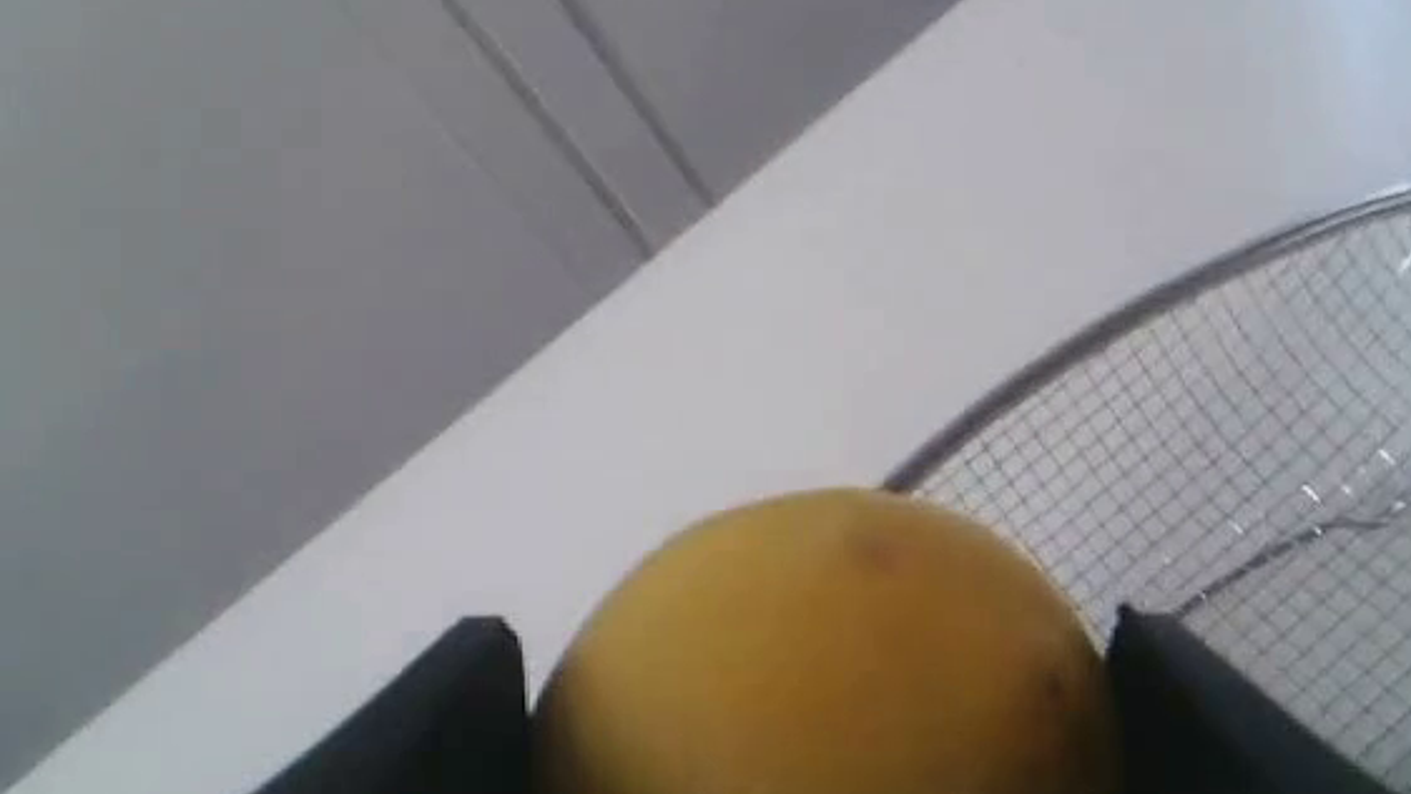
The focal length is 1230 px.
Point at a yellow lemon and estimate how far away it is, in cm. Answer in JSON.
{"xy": [829, 770], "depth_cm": 9.6}
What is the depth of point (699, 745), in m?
0.099
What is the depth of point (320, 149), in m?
0.694
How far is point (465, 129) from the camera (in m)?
0.736
